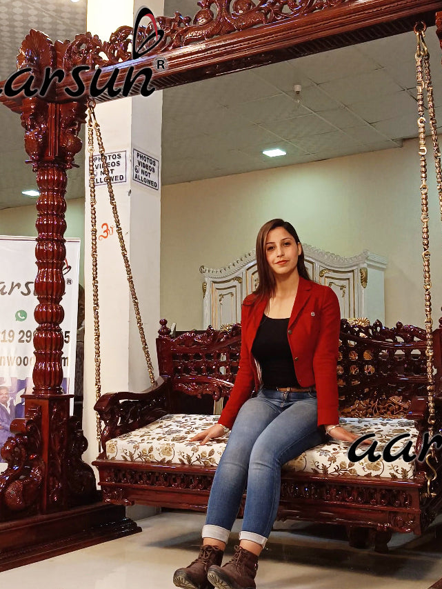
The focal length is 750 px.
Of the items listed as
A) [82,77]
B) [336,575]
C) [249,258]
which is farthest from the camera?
[249,258]

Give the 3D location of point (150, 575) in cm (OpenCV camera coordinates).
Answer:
(-29, 116, 311)

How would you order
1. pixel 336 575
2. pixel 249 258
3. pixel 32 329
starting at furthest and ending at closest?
1. pixel 249 258
2. pixel 32 329
3. pixel 336 575

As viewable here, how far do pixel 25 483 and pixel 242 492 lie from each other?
3.75ft

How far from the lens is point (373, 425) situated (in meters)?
3.27

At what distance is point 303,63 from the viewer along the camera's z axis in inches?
234

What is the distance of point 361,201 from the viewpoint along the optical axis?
27.3ft

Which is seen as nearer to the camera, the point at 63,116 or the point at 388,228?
the point at 63,116

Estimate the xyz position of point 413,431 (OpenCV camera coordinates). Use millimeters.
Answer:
(805, 572, 3105)

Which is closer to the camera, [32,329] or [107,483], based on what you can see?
[107,483]

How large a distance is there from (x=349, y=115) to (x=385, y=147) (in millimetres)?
1148

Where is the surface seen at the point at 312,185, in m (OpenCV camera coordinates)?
(1.07, -1.28, 8.71)

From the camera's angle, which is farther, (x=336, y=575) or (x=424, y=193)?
(x=336, y=575)

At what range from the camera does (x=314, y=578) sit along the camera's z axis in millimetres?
3048

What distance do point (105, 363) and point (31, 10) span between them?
8.43ft

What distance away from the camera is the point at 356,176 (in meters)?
8.40

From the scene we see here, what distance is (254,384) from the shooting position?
3360mm

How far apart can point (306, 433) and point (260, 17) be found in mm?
1750

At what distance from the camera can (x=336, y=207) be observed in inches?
335

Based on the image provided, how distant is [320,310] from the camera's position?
3.21 meters

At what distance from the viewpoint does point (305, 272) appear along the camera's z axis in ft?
11.2

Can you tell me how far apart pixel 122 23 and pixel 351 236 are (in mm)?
4453

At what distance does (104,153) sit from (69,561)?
207 cm
